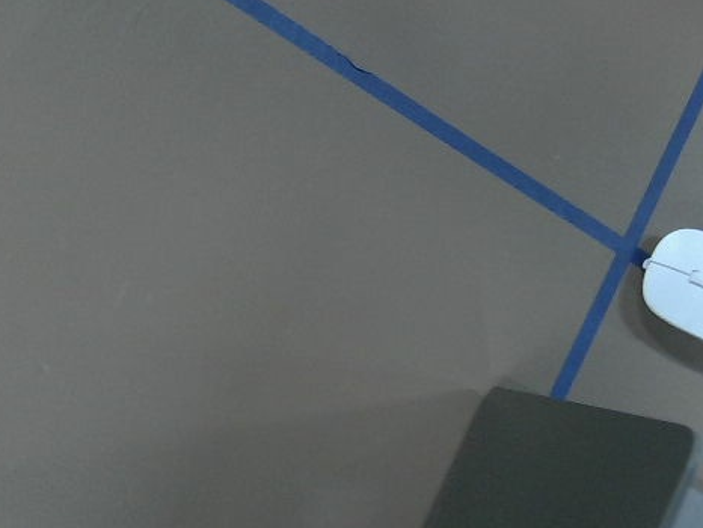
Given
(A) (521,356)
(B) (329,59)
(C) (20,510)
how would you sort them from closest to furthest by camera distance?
(C) (20,510) < (B) (329,59) < (A) (521,356)

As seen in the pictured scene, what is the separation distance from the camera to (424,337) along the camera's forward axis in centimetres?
36.4

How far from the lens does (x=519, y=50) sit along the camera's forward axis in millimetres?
379

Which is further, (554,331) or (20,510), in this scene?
(554,331)

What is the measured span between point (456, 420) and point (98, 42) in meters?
0.255

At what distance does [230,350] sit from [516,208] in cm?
16.9

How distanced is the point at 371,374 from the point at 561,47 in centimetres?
20.7

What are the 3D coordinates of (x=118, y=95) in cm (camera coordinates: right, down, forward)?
(-10.8, -7.8, 32.9)

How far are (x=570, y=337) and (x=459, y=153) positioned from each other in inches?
4.68

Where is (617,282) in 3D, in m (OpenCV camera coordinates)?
(0.150, 0.011, 0.391)

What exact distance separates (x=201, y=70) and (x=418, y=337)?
171mm

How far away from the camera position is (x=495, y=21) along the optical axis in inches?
14.81

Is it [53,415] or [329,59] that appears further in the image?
[329,59]

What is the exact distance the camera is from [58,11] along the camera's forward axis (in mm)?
323

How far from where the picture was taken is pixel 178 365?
334 mm

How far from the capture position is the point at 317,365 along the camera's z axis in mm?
351

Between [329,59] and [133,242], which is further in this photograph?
[329,59]

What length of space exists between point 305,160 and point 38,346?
15.1 centimetres

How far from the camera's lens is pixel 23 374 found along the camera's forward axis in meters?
0.317

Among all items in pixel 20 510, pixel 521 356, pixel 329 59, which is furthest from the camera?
pixel 521 356

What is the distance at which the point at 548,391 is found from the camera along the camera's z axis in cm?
38.0

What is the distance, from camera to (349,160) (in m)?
0.356

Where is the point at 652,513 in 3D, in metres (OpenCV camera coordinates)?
(0.093, 0.078, 0.214)
